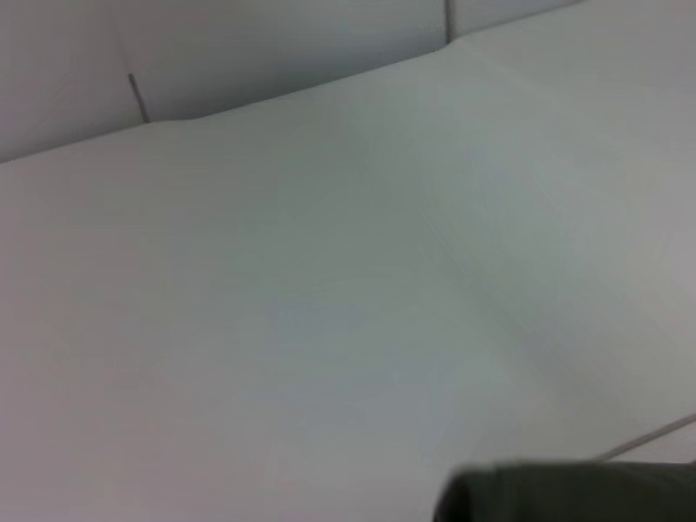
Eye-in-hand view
Taking depth into account, the point at (150, 165) and the pale wall at (273, 45) are 20.3 cm apart.
Relative to the camera, the pale wall at (273, 45) sits at a depth of 75.5 cm.
The point at (665, 201) appears at a camera distance of 51.5 cm.
The estimated distance from the point at (71, 395) to the point at (320, 300) is 17.7 cm.
